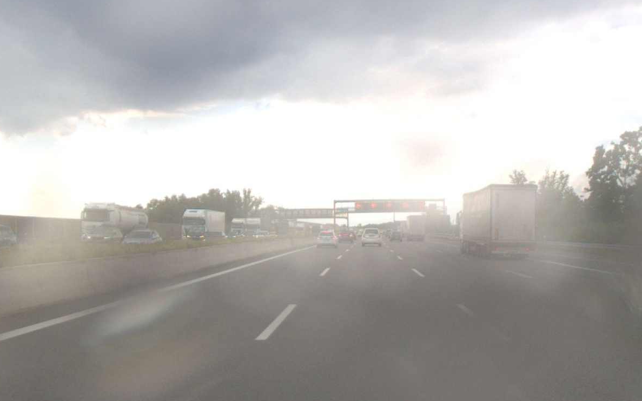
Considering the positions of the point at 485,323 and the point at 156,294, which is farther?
the point at 156,294

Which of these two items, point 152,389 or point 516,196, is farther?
point 516,196

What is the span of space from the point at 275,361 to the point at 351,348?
4.67 feet

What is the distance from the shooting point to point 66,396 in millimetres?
8063

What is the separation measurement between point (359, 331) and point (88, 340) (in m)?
3.91

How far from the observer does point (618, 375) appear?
9006 millimetres

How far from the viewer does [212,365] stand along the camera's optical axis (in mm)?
10066

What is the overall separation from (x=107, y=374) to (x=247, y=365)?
1547 mm

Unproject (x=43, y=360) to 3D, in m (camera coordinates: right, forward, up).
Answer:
(-3.27, 10.54, -1.81)

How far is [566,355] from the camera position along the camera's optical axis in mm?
10404

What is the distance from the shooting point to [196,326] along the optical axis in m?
14.0

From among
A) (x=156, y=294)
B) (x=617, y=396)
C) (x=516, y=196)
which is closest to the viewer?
(x=617, y=396)

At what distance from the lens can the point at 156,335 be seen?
42.3 ft

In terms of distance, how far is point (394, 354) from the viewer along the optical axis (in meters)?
10.5

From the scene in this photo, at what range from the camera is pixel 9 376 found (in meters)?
9.29

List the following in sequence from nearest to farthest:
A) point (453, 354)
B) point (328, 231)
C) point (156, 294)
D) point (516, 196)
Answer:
point (453, 354)
point (156, 294)
point (516, 196)
point (328, 231)

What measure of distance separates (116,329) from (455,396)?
713 cm

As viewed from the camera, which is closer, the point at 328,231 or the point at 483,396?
the point at 483,396

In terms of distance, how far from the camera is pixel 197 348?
1142 centimetres

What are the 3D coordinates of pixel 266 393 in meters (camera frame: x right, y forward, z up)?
(-0.50, 8.12, -1.71)

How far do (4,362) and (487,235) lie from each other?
3993 centimetres

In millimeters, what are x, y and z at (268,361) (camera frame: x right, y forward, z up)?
(-608, 10200, -1789)

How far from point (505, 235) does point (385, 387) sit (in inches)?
1532
